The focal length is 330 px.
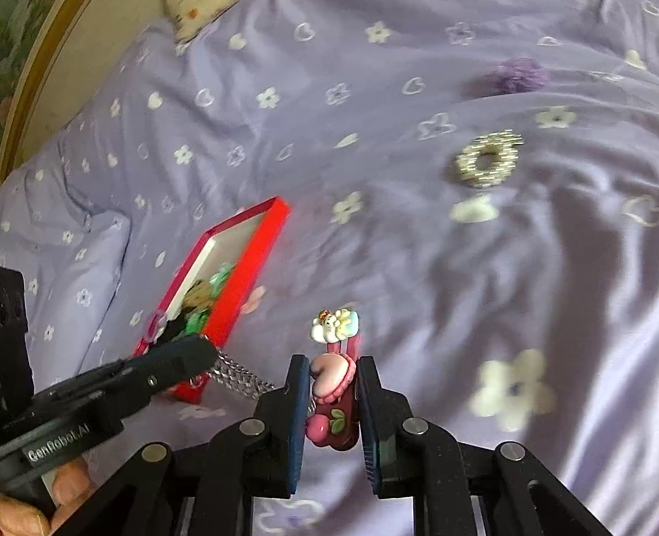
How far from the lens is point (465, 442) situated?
12.6cm

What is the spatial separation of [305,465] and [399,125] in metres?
0.392

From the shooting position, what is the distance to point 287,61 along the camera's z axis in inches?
21.03

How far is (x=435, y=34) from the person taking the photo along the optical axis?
41.6 cm

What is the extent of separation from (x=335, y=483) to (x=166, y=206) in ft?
2.497

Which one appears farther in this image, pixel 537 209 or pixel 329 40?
pixel 329 40

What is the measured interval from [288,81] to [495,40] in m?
0.385

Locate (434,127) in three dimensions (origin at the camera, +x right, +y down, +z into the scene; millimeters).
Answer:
(123, -165, 342)

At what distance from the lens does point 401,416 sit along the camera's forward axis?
0.084 metres

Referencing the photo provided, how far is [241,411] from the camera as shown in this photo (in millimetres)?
242

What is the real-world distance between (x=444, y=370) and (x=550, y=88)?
1.126 feet

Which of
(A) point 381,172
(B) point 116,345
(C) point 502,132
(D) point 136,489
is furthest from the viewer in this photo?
(B) point 116,345

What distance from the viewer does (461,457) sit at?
0.209ft

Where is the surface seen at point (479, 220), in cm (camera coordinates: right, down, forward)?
(11.5, -3.7, 22.8)

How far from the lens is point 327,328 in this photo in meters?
0.134

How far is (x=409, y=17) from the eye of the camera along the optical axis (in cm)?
41.2

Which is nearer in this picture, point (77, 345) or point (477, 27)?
point (477, 27)

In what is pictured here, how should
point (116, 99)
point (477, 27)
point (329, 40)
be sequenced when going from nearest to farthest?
point (477, 27) < point (329, 40) < point (116, 99)

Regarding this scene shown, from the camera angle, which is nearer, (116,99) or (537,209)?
(537,209)

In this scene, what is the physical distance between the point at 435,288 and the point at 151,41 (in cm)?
85.2

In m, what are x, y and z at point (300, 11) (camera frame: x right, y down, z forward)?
(-0.054, -0.492, 0.478)

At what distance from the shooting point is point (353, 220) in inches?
12.91

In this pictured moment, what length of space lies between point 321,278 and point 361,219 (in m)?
0.072
